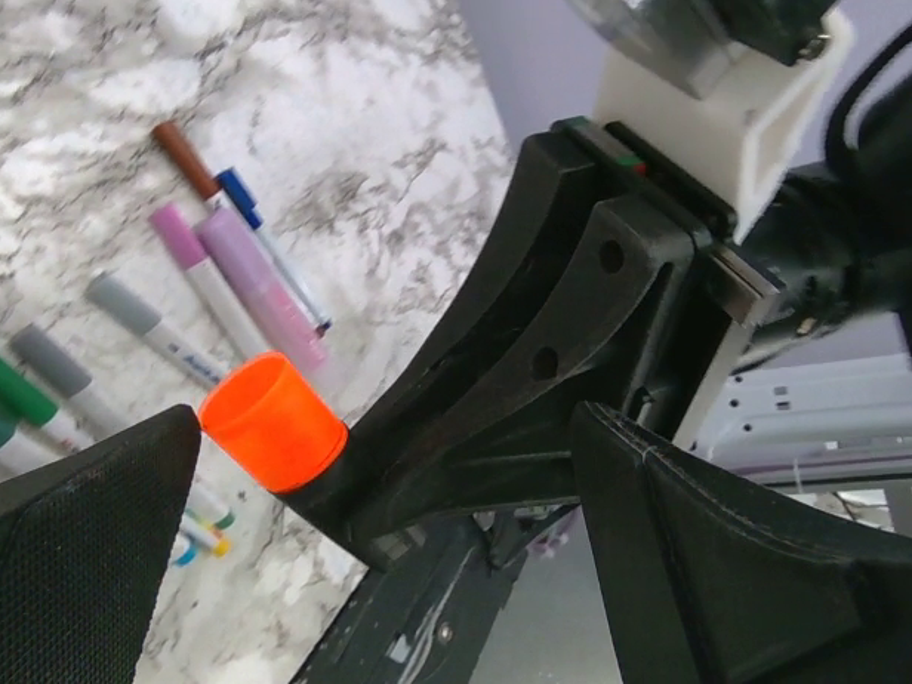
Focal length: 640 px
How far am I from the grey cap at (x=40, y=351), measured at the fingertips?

around 16.6 cm

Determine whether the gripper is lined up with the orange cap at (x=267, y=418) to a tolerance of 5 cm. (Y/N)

Y

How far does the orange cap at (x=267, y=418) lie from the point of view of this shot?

around 15.2 cm

